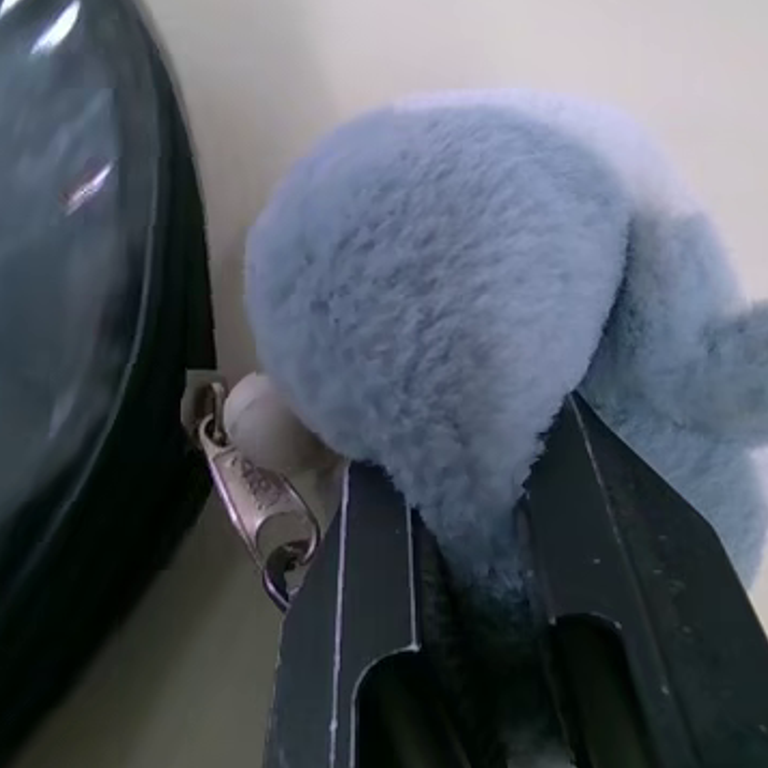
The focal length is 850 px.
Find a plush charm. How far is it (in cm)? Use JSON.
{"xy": [478, 291], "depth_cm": 7.4}
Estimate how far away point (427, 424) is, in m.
0.073
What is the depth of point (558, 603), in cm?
6.3
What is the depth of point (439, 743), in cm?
6.3
